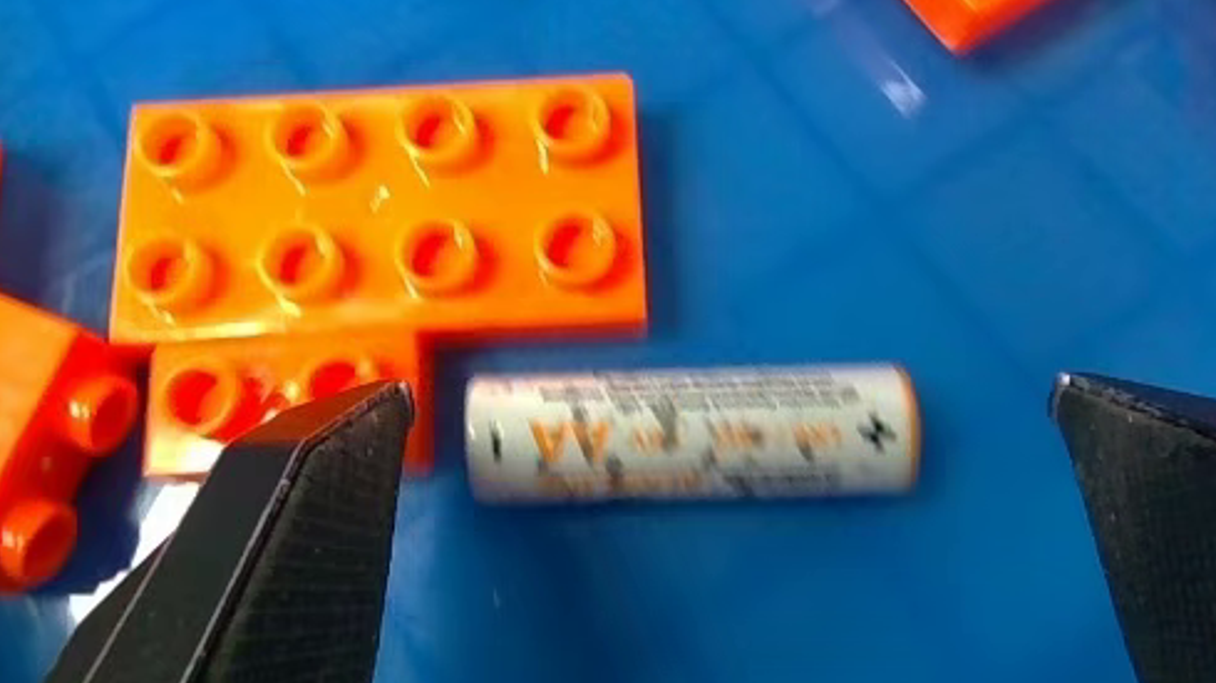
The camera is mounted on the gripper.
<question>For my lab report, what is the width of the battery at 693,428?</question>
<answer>1.5 centimeters</answer>
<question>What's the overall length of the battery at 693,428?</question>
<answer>5.0 centimeters</answer>
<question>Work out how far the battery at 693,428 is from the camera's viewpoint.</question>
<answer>10.7 centimeters</answer>
